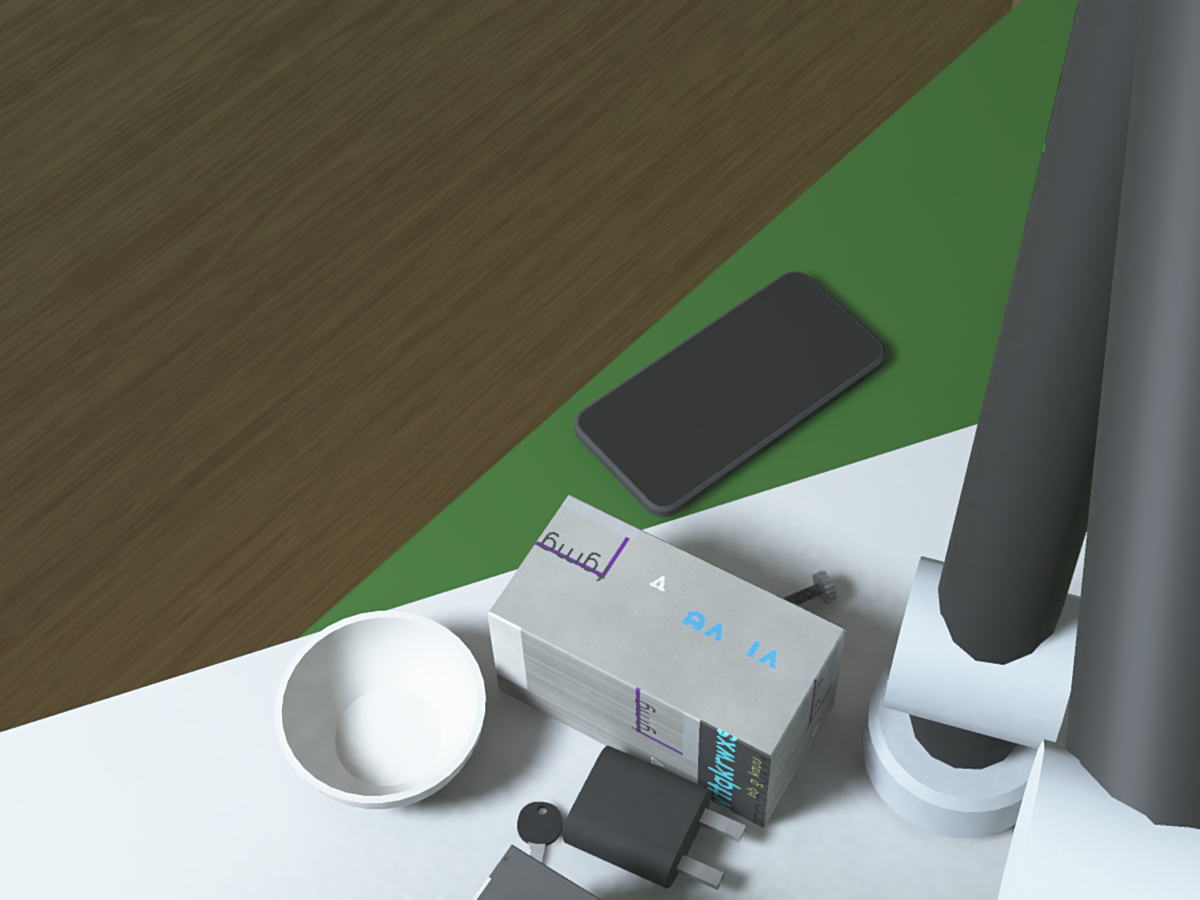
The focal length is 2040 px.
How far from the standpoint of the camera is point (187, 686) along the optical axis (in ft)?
2.879

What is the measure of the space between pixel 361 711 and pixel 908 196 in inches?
14.94

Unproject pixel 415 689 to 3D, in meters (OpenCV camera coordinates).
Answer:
(-0.079, 0.102, 0.868)

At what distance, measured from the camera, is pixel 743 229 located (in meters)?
1.822

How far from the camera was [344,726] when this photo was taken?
2.824ft

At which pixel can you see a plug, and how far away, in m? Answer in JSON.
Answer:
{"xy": [645, 820], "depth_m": 0.814}

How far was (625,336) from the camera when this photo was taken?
5.800 feet

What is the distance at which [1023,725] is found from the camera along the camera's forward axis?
751mm

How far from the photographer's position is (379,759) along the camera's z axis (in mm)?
852

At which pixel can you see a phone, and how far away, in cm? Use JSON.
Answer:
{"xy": [728, 393], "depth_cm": 94.3}

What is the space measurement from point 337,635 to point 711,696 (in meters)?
0.167

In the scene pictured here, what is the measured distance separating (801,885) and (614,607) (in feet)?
0.447

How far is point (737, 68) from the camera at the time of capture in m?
1.630

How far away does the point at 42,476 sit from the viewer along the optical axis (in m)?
1.253

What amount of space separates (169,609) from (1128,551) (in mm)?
1086

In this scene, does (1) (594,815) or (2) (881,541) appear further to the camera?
(2) (881,541)

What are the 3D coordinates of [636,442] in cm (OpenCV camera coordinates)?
(1.7, -0.3, 93.0)

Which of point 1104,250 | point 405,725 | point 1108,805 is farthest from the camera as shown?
point 405,725

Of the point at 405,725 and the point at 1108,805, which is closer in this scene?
the point at 1108,805
